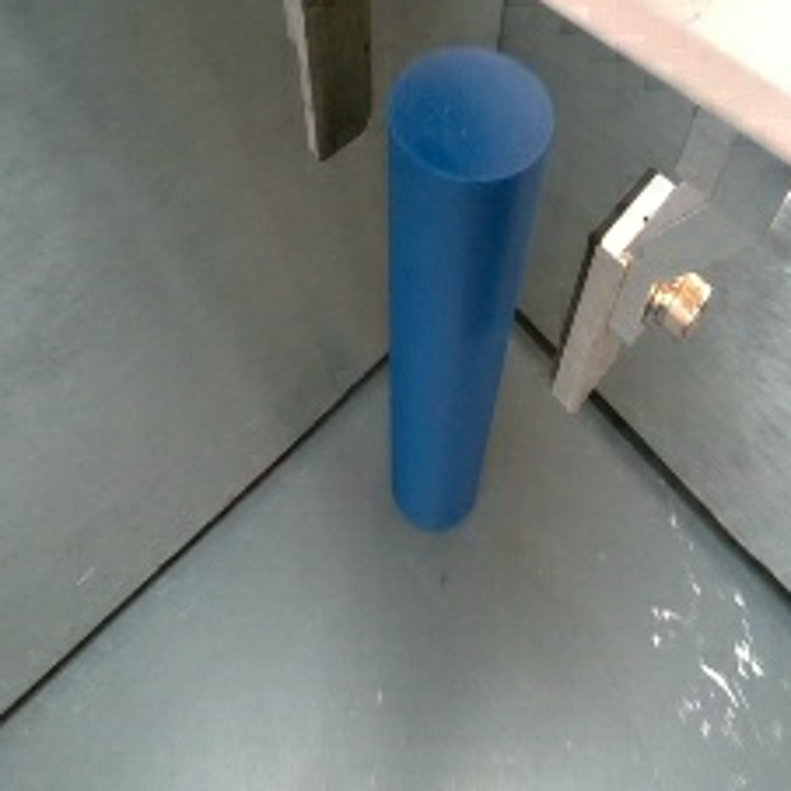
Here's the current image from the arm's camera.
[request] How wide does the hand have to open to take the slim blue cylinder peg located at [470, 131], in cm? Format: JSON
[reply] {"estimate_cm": 4}
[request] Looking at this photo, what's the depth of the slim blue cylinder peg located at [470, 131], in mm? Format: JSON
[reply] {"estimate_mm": 129}
